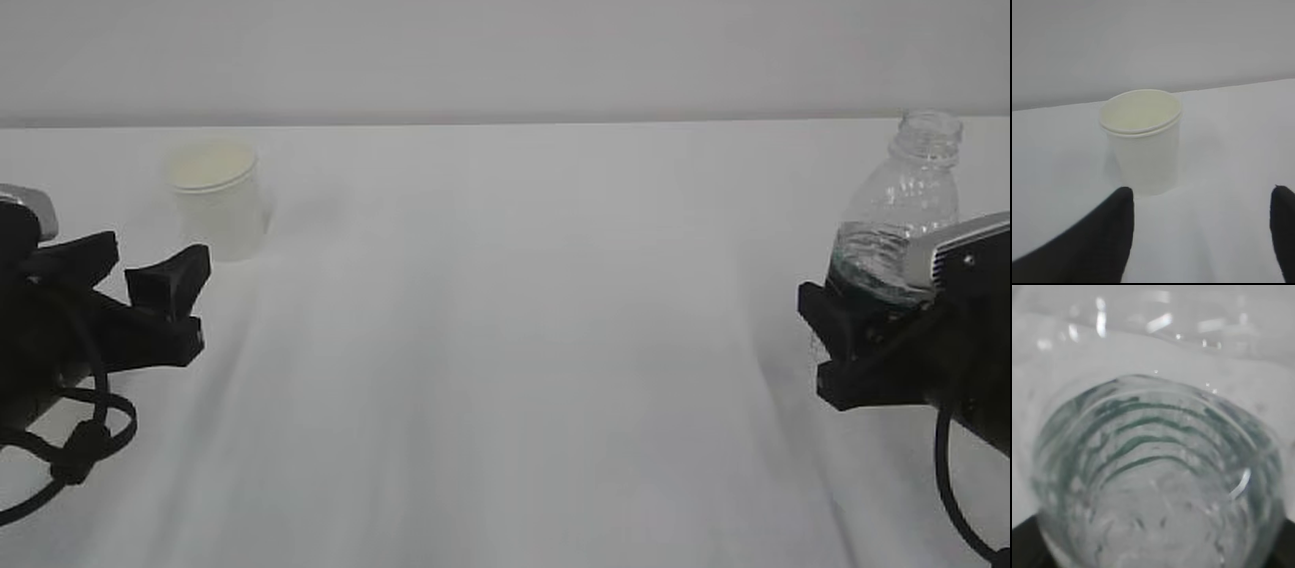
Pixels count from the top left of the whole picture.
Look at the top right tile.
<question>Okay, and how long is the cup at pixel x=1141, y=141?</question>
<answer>My estimate is 102 millimeters.</answer>
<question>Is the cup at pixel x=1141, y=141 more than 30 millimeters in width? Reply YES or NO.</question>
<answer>YES</answer>
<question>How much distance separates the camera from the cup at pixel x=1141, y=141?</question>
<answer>235 millimeters, roughly.</answer>
